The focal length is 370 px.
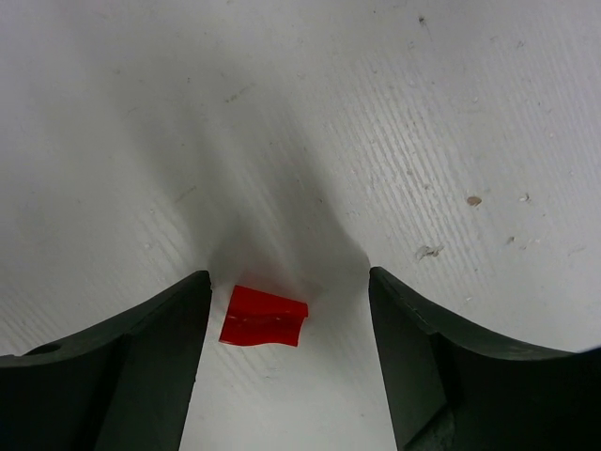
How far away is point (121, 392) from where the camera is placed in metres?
0.076

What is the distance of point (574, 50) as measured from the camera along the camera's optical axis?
13.5cm

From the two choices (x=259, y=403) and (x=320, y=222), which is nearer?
(x=320, y=222)

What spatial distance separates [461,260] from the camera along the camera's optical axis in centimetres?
15.5

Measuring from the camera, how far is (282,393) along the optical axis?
0.555ft

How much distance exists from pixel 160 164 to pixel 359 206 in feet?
0.255

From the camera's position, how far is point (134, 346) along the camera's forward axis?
8.2 centimetres

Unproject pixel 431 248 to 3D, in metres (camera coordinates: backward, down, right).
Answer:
(-0.153, 0.008, 0.053)

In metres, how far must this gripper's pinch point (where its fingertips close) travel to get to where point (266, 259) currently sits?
0.012

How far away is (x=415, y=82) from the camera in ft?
0.444

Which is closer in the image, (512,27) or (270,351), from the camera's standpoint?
(512,27)

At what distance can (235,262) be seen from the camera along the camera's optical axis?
151 millimetres

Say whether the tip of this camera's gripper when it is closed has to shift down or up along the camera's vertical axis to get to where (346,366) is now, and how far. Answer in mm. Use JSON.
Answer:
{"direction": "down", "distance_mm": 43}

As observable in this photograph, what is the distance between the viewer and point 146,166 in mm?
139

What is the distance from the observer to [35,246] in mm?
145

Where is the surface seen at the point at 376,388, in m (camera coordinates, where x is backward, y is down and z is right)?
(-0.171, 0.074, 0.034)

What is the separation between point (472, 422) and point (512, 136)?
0.118 meters

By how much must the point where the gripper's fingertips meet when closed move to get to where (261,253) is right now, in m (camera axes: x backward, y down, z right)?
(-0.001, -0.009, -0.011)

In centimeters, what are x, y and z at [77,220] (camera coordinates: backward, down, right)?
(-14.3, -0.3, -8.8)

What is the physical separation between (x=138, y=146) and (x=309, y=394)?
129 mm

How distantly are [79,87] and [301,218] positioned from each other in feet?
0.305

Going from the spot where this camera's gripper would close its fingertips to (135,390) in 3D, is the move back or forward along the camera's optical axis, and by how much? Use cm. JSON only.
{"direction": "back", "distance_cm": 6.7}

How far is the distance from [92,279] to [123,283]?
12mm

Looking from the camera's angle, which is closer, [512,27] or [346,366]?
[512,27]

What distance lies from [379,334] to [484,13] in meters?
0.119
